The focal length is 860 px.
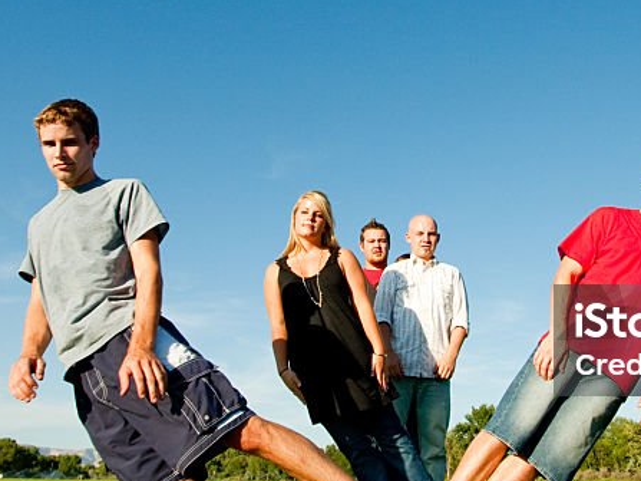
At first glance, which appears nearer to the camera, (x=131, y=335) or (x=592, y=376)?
(x=131, y=335)

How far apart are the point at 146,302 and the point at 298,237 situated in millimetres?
1791

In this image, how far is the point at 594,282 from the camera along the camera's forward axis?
4.97 meters

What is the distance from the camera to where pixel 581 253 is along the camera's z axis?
199 inches

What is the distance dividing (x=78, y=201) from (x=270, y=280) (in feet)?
5.17

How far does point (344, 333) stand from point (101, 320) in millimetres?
1730

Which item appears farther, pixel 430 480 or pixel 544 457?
pixel 430 480

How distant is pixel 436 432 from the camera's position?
6369 millimetres

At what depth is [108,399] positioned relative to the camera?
4.07 m

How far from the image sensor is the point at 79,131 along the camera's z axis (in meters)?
4.38

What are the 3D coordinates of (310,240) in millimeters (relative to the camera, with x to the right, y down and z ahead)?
(-54, 0, 5622)

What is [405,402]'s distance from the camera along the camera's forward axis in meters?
6.38

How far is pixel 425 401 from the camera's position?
21.0 ft

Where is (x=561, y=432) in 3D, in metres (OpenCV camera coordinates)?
(1.36, 1.08, 4.78)

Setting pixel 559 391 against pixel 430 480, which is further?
pixel 430 480

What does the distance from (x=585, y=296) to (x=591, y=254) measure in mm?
254

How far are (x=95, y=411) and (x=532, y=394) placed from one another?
93.8 inches

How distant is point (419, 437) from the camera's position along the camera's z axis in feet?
21.0

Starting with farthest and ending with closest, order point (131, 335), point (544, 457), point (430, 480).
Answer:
point (430, 480) > point (544, 457) > point (131, 335)

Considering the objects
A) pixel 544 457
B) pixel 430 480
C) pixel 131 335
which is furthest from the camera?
pixel 430 480

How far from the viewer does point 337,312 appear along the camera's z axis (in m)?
5.42

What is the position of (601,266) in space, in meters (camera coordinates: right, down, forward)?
(1.67, 0.16, 4.97)

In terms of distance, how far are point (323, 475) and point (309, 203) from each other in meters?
2.06
